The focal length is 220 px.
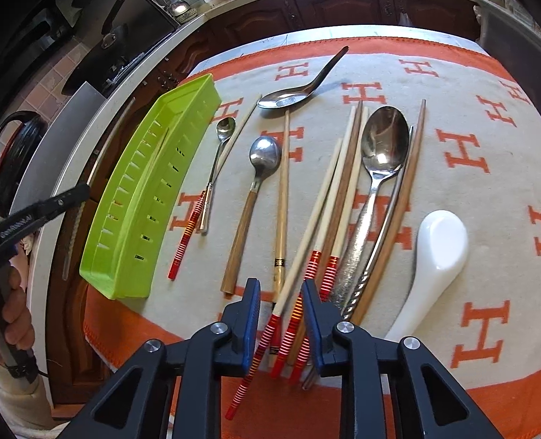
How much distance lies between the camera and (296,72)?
25.6 centimetres

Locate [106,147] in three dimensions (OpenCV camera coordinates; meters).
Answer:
(-0.375, -0.170, 0.382)

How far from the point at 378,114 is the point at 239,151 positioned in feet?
0.464

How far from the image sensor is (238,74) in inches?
12.30

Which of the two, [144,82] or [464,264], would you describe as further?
[144,82]

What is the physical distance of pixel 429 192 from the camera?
135mm

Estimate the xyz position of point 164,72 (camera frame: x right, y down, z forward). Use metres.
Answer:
(-0.323, -0.448, 0.499)

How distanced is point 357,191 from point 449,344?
0.427ft

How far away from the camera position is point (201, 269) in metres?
0.183

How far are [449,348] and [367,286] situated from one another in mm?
77

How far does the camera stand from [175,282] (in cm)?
18.8

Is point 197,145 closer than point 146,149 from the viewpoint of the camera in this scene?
Yes

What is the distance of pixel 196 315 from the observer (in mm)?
166

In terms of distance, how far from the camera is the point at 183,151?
234 millimetres

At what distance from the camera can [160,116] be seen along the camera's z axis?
30.4 centimetres

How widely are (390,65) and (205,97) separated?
9.78 inches

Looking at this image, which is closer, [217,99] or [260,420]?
[260,420]
